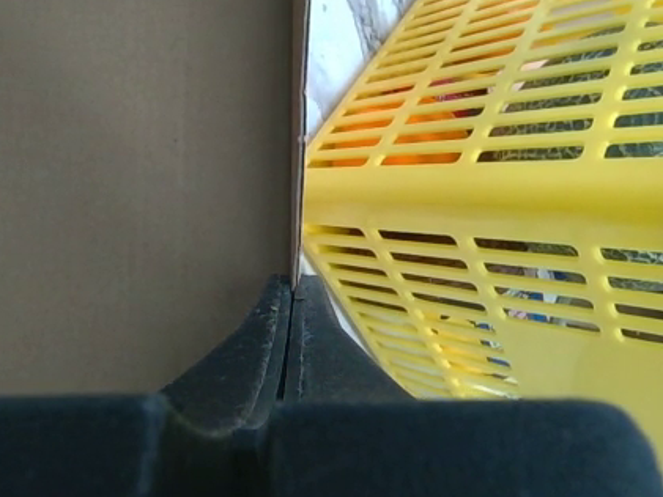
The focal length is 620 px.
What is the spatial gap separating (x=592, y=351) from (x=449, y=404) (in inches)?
9.59

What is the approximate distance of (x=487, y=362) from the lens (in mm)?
319

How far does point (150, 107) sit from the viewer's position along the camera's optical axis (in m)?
0.164

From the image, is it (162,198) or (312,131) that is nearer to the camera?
(162,198)

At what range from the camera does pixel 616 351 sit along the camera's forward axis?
246 millimetres

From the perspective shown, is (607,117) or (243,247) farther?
(607,117)

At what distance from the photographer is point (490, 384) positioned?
333 millimetres

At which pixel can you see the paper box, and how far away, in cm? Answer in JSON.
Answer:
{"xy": [81, 125], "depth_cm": 16.5}

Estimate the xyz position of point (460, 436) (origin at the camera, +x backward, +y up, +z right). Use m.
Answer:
(-0.034, -0.010, 0.007)

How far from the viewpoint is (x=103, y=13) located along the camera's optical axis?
0.539 feet

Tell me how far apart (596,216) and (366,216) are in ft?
0.333

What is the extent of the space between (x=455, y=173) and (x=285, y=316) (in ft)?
0.476

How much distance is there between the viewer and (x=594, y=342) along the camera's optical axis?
250 millimetres

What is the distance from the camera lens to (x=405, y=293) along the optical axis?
0.307 metres

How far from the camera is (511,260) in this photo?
9.44 inches

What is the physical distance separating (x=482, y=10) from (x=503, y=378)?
200 mm

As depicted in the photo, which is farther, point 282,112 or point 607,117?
point 607,117

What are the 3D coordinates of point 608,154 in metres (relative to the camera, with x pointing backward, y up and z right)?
(-0.213, 0.032, 0.096)
